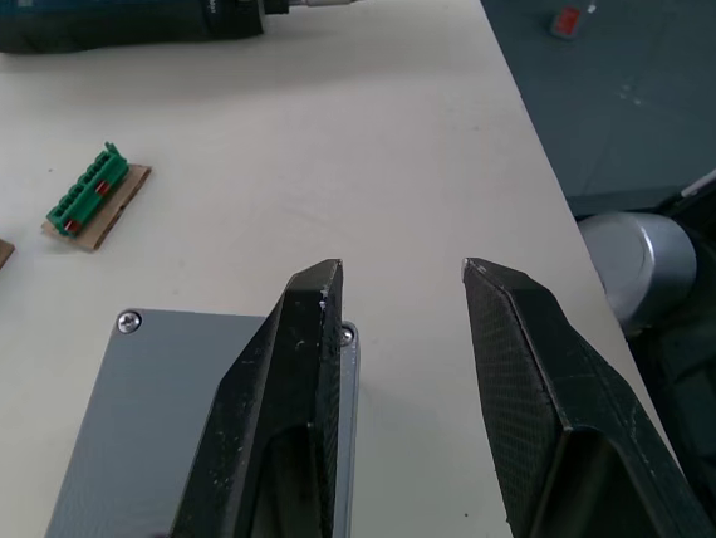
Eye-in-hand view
In a depth image where larger numbers mean farther from the camera, which would have the larger value, the small green terminal block at [74, 210] or the small metal screw at [127, 323]?
A: the small green terminal block B: the small metal screw
Answer: A: the small green terminal block
Suppose you list the objects from nearest to farthest relative to the camera. Is the small metal screw at [127, 323] listed later than the small green terminal block at [74, 210]?
A: yes B: no
Answer: B: no
